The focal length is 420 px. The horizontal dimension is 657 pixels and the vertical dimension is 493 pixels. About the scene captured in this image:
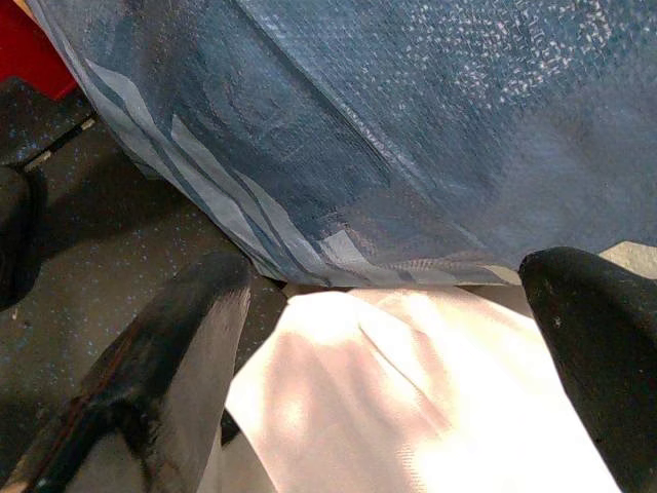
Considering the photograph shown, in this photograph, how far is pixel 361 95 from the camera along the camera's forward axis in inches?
6.13

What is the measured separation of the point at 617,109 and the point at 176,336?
0.130 m

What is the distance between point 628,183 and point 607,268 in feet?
0.260

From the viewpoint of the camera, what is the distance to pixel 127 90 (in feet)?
0.873

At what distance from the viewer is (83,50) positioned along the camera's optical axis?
0.264 meters

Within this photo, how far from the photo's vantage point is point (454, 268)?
9.53 inches

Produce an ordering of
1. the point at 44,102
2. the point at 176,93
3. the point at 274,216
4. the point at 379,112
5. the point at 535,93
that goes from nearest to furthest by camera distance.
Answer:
the point at 535,93 < the point at 379,112 < the point at 176,93 < the point at 274,216 < the point at 44,102

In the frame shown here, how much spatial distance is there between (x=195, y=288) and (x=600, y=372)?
7.4cm

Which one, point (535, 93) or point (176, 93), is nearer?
point (535, 93)

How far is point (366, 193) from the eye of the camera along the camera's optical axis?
0.200 m

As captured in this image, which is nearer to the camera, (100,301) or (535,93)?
(535,93)

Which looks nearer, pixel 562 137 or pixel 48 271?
pixel 562 137

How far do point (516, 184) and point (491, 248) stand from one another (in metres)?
0.046

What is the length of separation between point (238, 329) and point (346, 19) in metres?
0.107

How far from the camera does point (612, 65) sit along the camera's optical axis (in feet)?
0.365

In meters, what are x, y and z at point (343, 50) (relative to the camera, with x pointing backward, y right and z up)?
(-0.146, 0.005, 0.067)

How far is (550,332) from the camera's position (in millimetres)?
91

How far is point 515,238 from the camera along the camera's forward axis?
18.0cm

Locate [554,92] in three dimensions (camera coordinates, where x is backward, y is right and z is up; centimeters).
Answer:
(-12.3, 6.7, 4.4)

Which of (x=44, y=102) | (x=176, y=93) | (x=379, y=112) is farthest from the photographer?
(x=44, y=102)

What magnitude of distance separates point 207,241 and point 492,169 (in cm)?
49.4

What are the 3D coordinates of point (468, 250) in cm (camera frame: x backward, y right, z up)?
(-20.2, 6.8, -0.4)

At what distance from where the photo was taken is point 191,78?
0.209 metres
